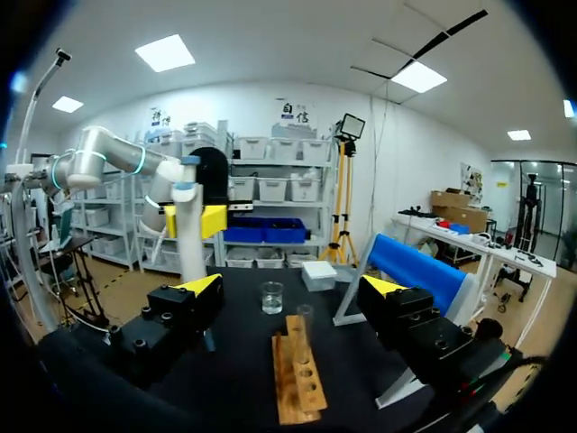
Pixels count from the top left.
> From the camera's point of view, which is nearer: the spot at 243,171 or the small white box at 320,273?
the small white box at 320,273
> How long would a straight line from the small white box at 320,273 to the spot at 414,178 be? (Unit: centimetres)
289.1 centimetres
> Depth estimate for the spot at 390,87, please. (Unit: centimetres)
206.1 centimetres
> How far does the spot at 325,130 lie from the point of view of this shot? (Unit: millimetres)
2395 millimetres
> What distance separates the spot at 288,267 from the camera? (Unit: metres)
2.084 metres
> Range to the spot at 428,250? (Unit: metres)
2.269 metres
